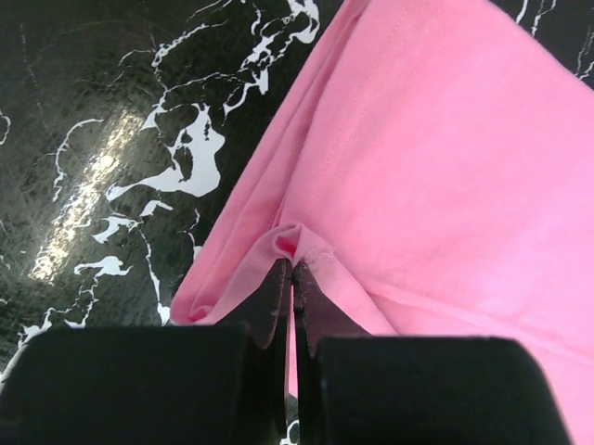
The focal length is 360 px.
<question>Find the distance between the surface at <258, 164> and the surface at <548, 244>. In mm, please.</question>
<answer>176 millimetres</answer>
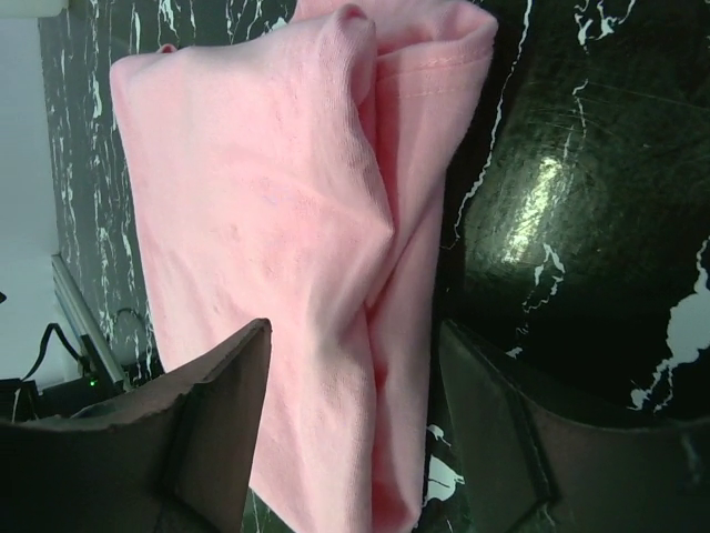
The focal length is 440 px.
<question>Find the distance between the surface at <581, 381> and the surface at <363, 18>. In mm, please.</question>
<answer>116 millimetres</answer>
